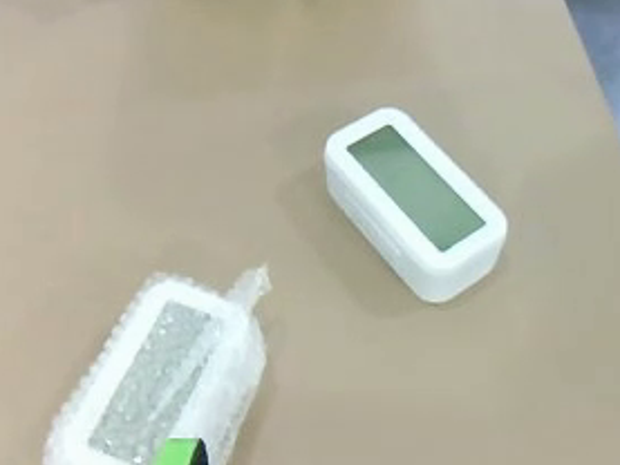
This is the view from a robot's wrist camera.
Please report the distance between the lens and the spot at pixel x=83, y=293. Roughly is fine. It's 57 cm away.
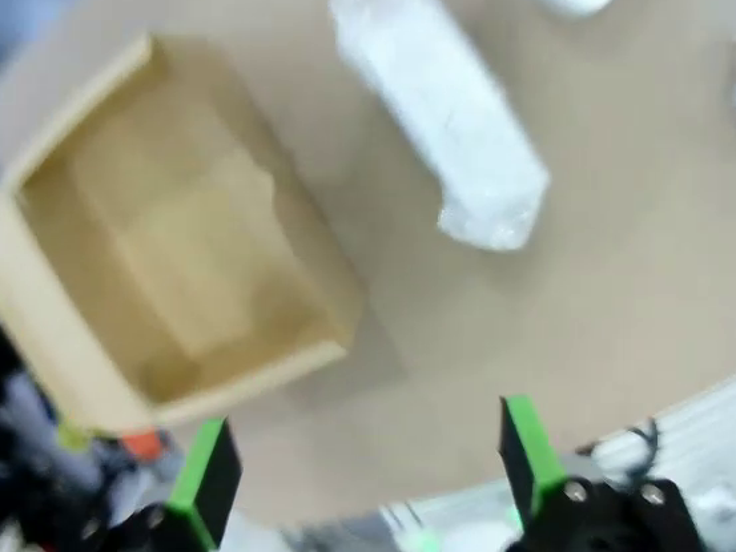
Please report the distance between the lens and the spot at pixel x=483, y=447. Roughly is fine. It's 43 cm away.
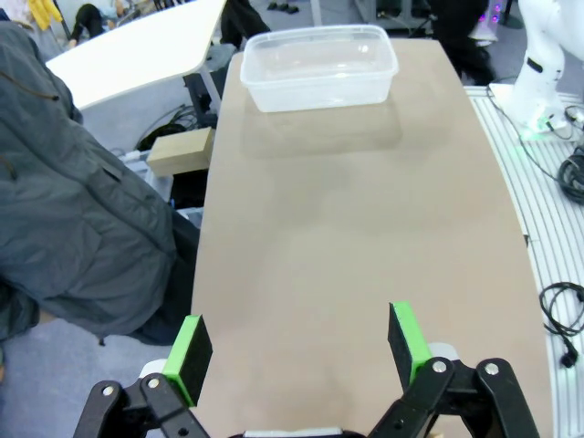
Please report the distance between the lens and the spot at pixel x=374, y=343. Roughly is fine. It's 47 cm away.
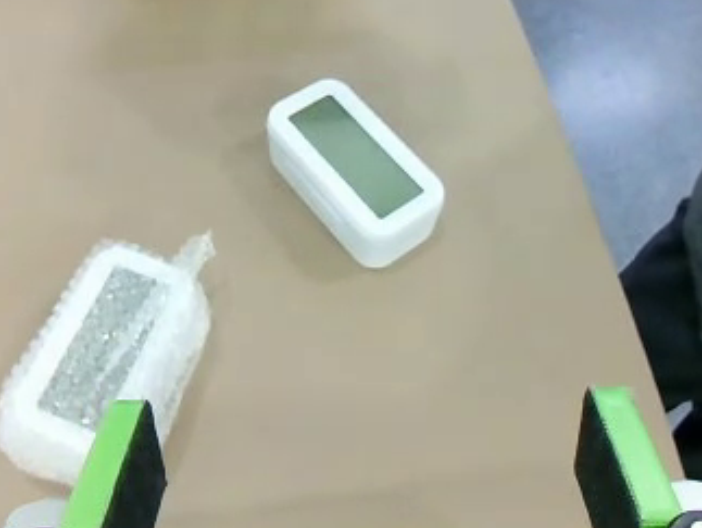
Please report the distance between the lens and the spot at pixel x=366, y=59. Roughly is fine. It's 65 cm away.
